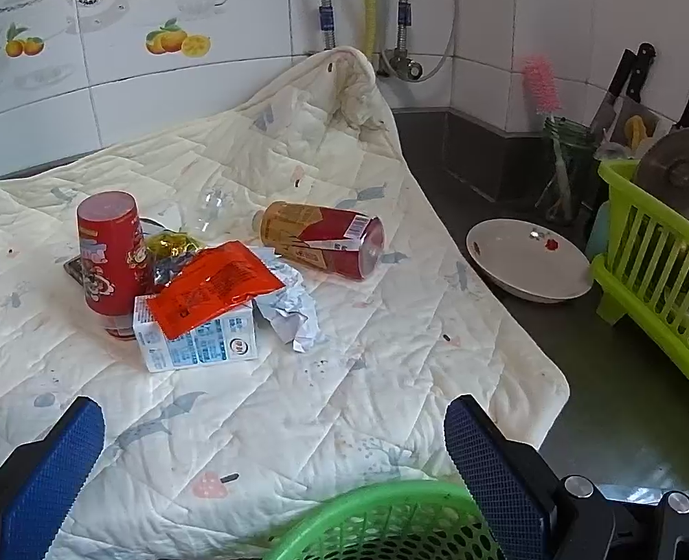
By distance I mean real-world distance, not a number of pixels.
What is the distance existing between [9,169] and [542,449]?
2.667 feet

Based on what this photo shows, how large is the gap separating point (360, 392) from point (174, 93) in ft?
1.715

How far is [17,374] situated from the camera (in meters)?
0.337

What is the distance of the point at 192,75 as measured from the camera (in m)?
0.573

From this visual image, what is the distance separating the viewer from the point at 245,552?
12.58 inches

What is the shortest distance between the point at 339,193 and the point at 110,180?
355 millimetres

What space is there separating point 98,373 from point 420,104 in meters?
0.704

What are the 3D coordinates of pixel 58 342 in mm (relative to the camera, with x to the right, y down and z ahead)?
(-310, 70, 383)

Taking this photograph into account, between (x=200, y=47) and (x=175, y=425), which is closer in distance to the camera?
(x=175, y=425)

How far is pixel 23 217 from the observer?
1.744ft

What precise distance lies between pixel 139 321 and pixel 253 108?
1.331ft

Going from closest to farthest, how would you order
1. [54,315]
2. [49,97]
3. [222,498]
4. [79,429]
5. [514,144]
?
[79,429], [222,498], [54,315], [49,97], [514,144]

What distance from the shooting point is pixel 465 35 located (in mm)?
666

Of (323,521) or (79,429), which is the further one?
(323,521)

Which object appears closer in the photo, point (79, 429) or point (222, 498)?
point (79, 429)

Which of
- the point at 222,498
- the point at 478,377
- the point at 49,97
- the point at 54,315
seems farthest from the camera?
the point at 49,97

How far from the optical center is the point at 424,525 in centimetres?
35.4

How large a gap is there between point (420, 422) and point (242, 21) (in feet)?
1.973

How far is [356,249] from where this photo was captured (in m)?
0.450

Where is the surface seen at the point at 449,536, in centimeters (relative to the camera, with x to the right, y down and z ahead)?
(11.4, 24.9, 35.4)

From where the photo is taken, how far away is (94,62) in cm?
49.2

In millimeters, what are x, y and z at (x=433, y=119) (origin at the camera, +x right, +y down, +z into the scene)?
(179, -306, 765)

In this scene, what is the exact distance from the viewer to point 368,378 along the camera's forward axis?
37.8 cm
